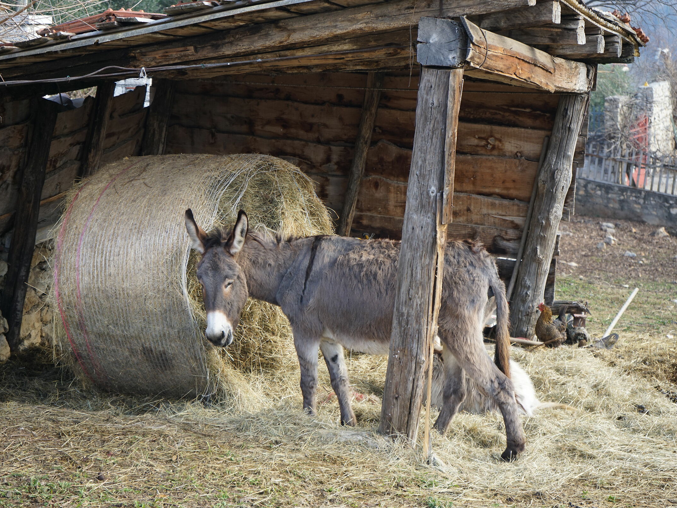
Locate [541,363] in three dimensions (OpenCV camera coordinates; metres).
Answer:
(2.02, 1.09, 6.31)

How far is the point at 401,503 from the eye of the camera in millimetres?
3486

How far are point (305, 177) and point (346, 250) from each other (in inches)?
54.5

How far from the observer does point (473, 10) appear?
3604mm

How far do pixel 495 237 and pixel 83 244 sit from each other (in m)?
4.19

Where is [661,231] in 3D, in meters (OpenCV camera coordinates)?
(6.84, -0.47, 13.48)

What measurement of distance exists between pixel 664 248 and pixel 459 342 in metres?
10.2

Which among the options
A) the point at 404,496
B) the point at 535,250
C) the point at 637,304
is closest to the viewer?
the point at 404,496

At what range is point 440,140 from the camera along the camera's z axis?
3746 millimetres

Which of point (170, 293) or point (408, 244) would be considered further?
point (170, 293)

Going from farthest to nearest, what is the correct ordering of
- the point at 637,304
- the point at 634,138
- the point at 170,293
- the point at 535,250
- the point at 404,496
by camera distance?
the point at 634,138, the point at 637,304, the point at 535,250, the point at 170,293, the point at 404,496

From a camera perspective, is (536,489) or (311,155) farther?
(311,155)

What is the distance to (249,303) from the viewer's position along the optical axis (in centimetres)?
553

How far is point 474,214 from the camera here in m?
6.91

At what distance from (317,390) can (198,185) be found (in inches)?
76.9

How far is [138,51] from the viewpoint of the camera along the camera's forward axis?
16.0 ft

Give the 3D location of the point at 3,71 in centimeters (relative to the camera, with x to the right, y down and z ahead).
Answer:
(-283, -154, 523)

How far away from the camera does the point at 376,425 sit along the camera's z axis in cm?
484

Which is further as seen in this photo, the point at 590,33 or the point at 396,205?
the point at 396,205

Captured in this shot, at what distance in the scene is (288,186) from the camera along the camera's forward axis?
5.68 meters

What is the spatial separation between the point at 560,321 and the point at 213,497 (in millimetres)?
4573

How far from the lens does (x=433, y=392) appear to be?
548 centimetres

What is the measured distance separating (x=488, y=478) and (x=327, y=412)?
56.7 inches
